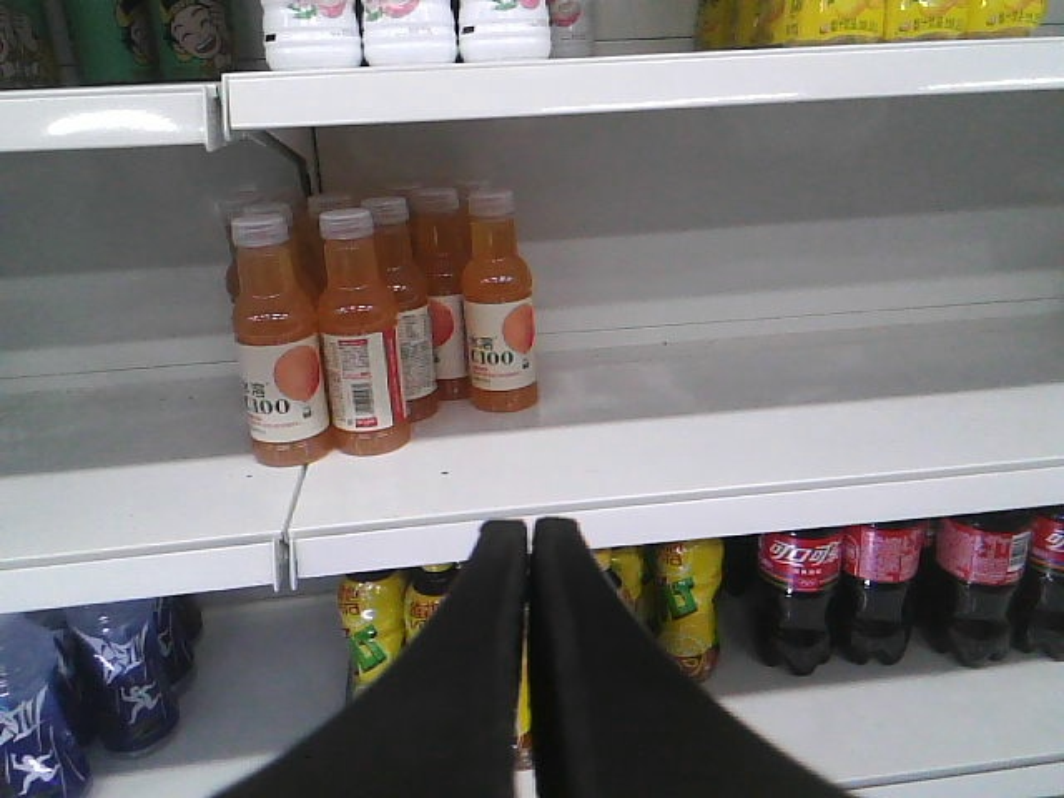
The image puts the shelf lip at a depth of 60.1 centimetres.
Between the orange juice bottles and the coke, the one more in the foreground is the orange juice bottles.
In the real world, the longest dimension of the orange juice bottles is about 19.9 centimetres.
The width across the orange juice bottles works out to 5.9 centimetres.
